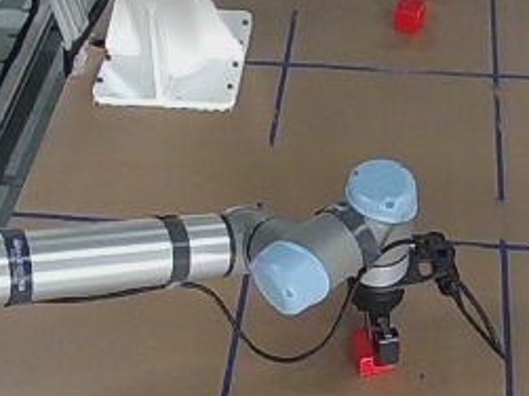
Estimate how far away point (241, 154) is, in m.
1.35
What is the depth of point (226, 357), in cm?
112.2
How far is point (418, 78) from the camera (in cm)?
146.1
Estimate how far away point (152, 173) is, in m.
1.32
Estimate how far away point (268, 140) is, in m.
1.37
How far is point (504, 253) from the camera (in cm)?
123.1
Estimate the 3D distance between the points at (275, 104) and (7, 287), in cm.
76.3
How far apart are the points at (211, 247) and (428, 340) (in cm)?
41.1
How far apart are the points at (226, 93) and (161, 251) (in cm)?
65.4
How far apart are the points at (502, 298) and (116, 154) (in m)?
0.70
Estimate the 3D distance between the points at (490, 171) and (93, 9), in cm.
78.5
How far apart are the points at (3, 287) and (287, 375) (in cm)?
45.9
